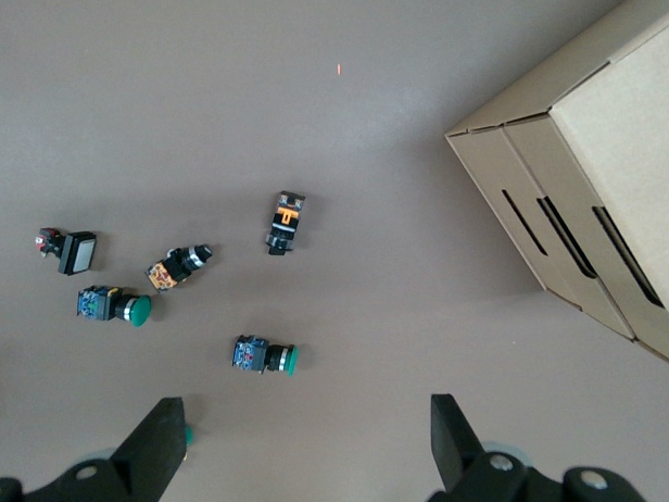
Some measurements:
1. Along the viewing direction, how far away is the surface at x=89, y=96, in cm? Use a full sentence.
Looking through the camera, the surface at x=89, y=96 is about 48.8 centimeters away.
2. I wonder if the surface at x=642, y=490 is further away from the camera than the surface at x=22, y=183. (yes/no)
yes
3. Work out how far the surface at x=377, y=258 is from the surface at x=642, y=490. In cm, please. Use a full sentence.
The distance of the surface at x=377, y=258 from the surface at x=642, y=490 is about 52.7 centimeters.
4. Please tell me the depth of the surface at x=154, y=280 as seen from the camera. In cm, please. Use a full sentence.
From the lens, the surface at x=154, y=280 is about 50.8 centimeters away.
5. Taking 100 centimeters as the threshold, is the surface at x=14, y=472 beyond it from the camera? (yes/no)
no
